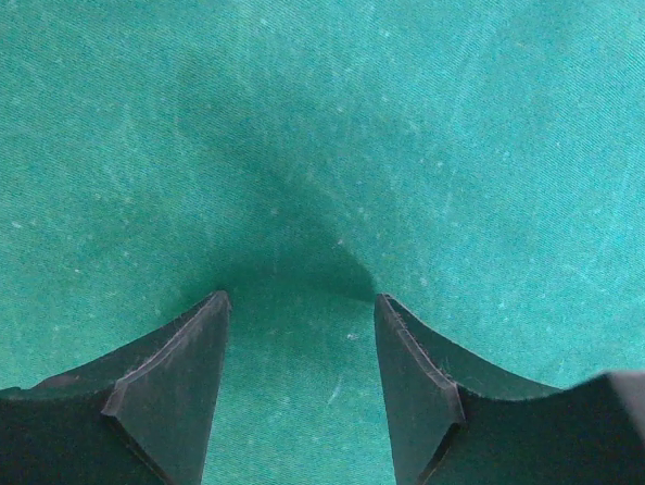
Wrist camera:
What is the depth value of the spot at pixel 272,412? Tell me briefly. -> Looks like 16.4 centimeters.
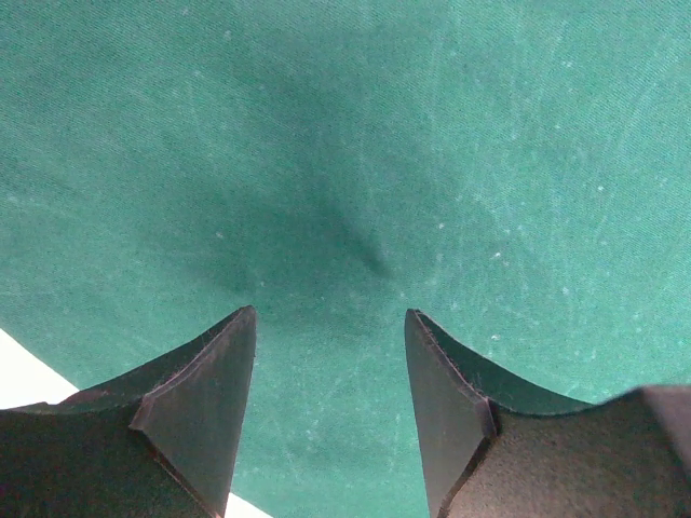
What is the depth value of the spot at pixel 333,157? Tell me briefly. -> Looks like 15.3 centimeters.
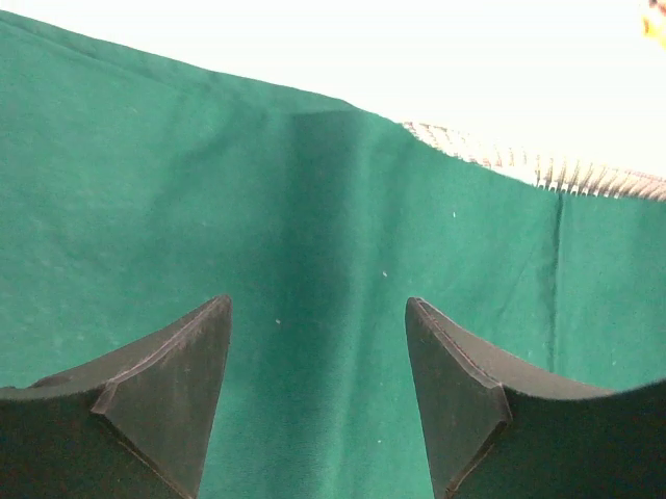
What is the depth value of the spot at pixel 568,28? Tell me briefly. -> Looks like 27.6 centimeters.
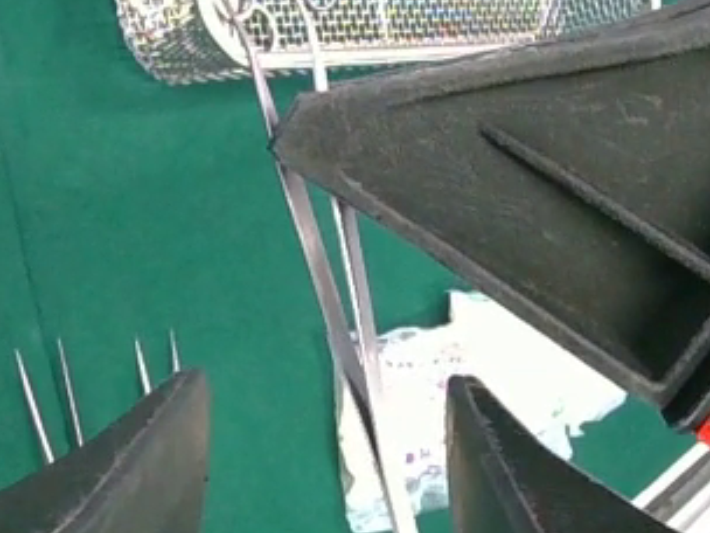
What is the depth value of the spot at pixel 87,104? Tell me briefly. -> Looks like 37.3 centimeters.
